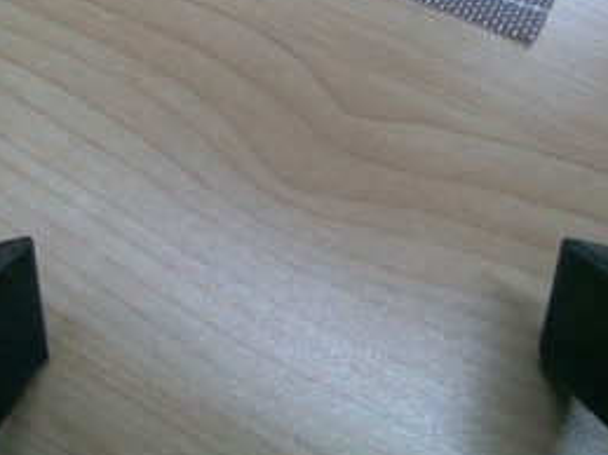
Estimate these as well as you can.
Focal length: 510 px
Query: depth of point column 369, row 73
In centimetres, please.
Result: 12.9 cm.
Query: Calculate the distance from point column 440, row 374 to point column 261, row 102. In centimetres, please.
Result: 7.2 cm.
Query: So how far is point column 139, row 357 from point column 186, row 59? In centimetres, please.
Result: 7.5 cm.
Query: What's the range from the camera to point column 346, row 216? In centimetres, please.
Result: 11.1 cm.
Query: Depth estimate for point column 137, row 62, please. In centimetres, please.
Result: 12.5 cm.
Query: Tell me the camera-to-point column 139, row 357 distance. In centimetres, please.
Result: 9.3 cm.
